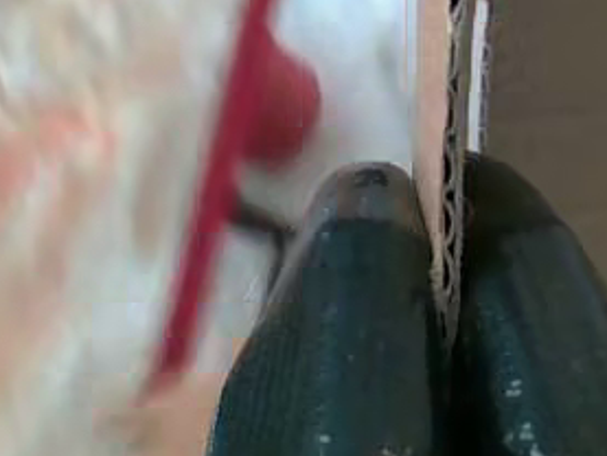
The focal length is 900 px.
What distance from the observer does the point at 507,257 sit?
2.74 inches

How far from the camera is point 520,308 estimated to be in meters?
0.065

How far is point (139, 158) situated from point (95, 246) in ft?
0.127

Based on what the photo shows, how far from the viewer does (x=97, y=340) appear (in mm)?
344

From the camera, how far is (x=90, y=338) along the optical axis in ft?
1.136

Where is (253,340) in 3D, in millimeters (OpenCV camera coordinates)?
(-4, 8, 66)

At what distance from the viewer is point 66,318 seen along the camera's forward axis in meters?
0.361

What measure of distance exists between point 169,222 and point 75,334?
60mm

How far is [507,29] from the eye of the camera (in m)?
0.116

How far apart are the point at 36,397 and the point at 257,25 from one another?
0.168 m

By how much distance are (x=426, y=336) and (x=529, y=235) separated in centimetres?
1.4

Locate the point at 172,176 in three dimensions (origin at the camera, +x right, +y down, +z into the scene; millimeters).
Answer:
(-50, -20, 343)

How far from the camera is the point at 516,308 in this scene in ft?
0.214

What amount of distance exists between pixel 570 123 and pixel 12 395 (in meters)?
0.300

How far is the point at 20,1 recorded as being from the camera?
1.595 feet

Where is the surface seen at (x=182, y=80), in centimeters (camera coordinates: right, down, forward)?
(-4.9, -6.0, 35.7)

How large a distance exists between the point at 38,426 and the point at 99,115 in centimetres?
13.1

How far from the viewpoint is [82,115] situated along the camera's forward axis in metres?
0.401
